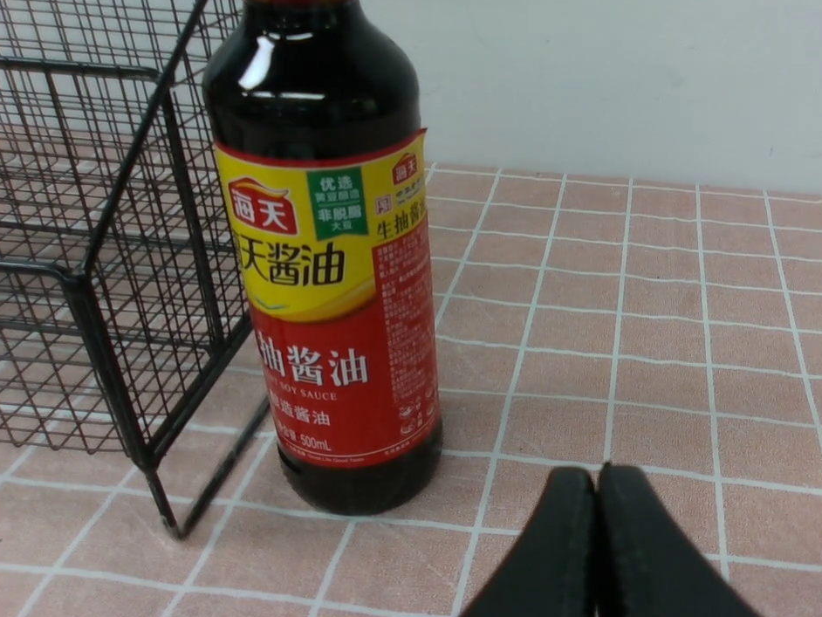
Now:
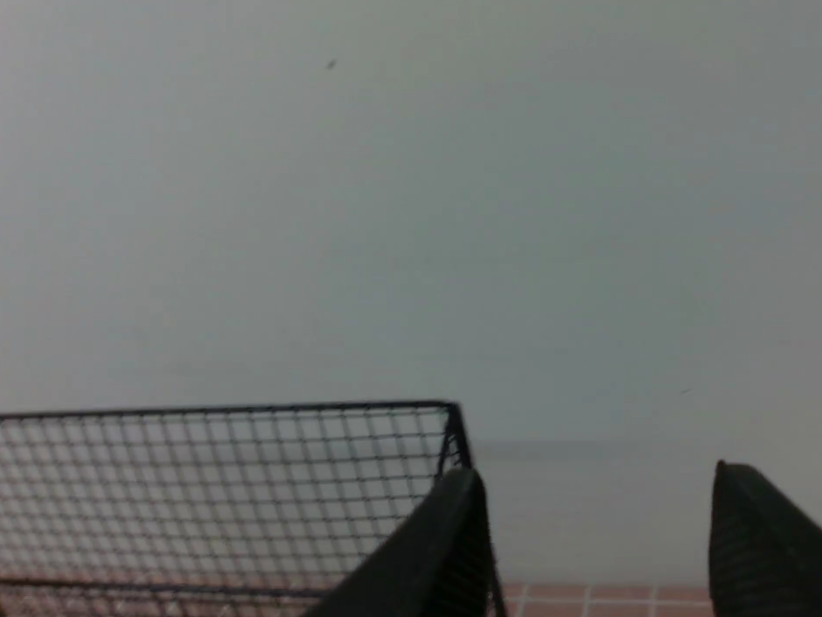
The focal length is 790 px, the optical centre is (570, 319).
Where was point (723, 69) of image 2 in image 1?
out of view
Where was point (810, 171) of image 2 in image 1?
out of view
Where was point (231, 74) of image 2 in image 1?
out of view
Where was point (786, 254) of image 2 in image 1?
out of view
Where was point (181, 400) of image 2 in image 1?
out of view
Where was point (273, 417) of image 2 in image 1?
out of view
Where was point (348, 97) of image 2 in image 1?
out of view
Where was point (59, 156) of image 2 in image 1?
out of view
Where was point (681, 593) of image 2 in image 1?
[530, 176]
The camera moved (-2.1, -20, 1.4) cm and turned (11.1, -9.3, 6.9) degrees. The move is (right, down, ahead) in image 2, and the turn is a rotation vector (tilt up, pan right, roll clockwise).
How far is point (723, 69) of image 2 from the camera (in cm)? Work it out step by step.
Same point in image 1: out of view, so can't triangulate
Depth ≈ 43.6 cm
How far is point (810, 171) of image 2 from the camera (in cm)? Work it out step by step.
Same point in image 1: out of view, so can't triangulate
Depth ≈ 45.2 cm
